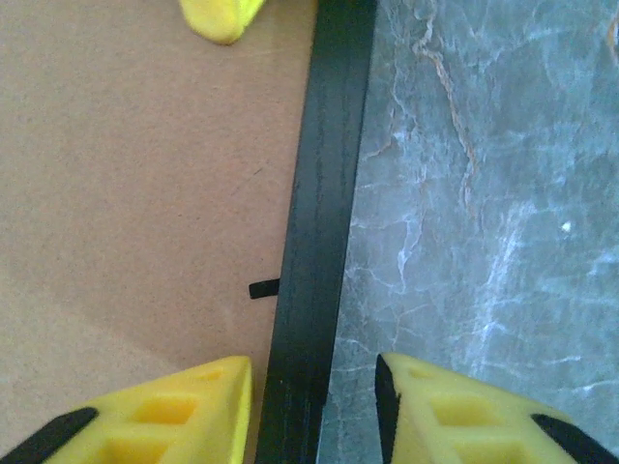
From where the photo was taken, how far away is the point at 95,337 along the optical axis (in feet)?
0.43

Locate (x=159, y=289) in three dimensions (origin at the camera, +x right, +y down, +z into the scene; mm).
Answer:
(-51, 20, 132)

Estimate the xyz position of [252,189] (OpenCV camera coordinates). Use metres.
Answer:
(-0.018, -0.015, 0.135)

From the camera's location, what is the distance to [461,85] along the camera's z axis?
0.14m

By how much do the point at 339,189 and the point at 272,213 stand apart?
0.03 metres

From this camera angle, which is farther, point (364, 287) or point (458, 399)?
point (364, 287)

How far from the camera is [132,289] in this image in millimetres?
133

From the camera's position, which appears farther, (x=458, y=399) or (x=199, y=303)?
(x=199, y=303)

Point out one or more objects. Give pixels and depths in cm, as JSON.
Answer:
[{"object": "brown backing board", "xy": [127, 174], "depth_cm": 13.8}, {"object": "grey marbled table", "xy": [484, 193], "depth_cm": 13.0}]

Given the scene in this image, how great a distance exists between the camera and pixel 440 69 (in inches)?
5.37

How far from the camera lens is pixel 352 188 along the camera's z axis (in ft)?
0.41

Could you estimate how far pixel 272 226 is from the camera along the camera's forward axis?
0.13m

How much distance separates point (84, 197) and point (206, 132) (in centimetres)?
5.1

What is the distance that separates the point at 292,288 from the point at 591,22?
0.14m

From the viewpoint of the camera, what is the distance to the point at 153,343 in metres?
0.13

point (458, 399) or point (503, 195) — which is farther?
point (503, 195)

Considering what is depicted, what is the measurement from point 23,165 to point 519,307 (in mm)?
184

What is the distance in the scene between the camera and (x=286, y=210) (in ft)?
0.44
